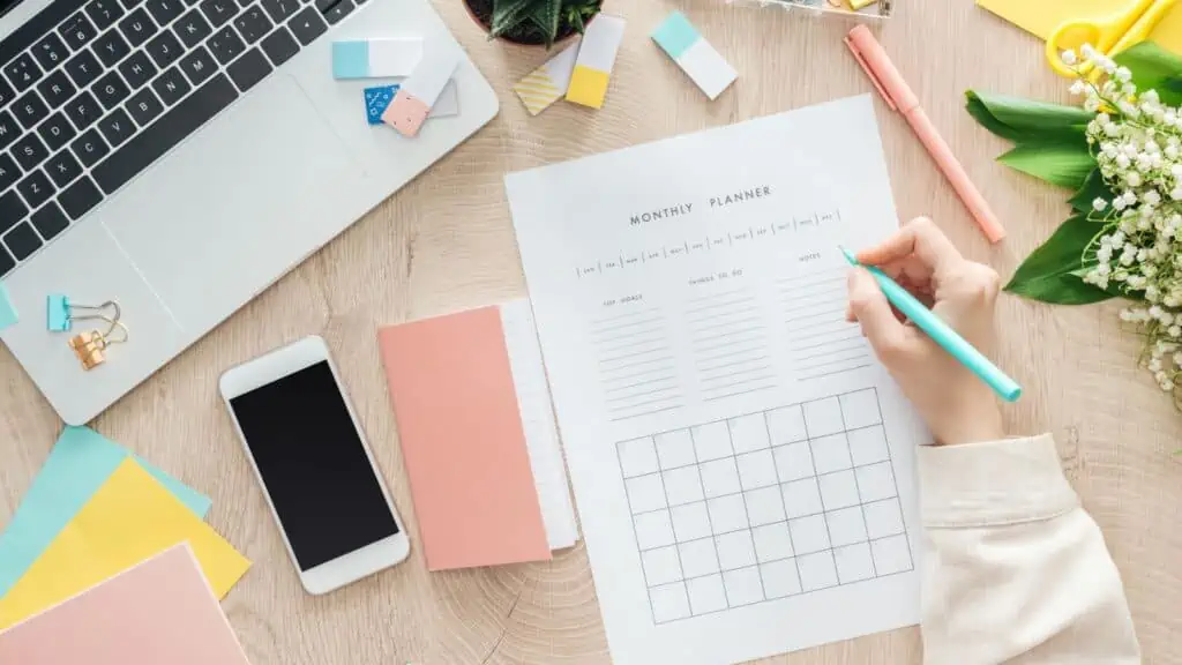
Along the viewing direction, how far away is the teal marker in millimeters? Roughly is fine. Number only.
706
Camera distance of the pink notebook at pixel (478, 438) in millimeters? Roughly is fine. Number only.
769
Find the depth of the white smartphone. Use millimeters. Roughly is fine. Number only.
765
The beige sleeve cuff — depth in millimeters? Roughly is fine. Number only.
745
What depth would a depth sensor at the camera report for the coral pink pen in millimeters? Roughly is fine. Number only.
765
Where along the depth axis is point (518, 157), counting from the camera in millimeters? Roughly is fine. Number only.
774
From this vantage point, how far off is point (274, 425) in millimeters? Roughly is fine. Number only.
767
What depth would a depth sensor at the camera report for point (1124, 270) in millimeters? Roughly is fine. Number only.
736
